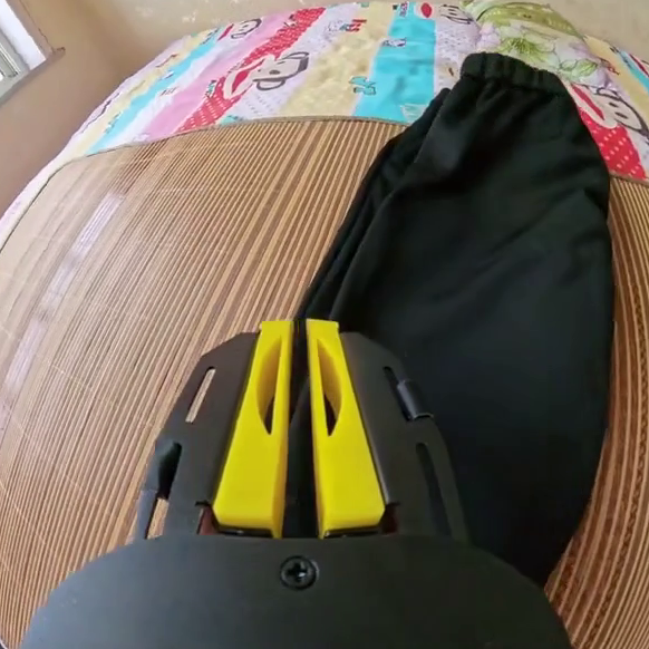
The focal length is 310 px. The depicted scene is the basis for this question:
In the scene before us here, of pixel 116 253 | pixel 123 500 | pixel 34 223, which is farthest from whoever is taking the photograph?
pixel 34 223

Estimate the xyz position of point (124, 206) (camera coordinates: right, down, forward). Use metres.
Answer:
(-0.272, -0.165, 0.356)

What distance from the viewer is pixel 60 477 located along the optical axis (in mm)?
203

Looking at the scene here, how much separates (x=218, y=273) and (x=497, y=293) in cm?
22.9

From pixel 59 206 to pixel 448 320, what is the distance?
65.1 centimetres

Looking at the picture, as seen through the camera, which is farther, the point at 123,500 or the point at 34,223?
the point at 34,223

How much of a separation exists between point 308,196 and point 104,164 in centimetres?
45.4

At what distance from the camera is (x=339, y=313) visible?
21.8cm

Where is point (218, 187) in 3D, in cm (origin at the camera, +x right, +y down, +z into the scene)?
(-12.0, -15.8, 32.4)

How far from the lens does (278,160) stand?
0.326m

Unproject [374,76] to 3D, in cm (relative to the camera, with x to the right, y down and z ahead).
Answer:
(8.6, -38.7, 39.8)

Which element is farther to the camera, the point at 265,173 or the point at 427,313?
the point at 265,173

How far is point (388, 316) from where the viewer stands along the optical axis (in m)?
0.216

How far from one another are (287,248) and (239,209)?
0.082 m

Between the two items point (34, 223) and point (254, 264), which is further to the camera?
point (34, 223)

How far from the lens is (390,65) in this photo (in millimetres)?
413

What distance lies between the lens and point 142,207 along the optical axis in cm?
34.2

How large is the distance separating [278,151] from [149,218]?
0.572 feet

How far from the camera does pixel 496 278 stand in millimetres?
208

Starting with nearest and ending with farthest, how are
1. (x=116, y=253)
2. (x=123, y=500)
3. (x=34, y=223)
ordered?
(x=123, y=500) → (x=116, y=253) → (x=34, y=223)

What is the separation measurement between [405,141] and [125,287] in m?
0.332

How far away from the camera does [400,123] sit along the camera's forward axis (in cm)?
32.3

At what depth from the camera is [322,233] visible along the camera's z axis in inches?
10.49
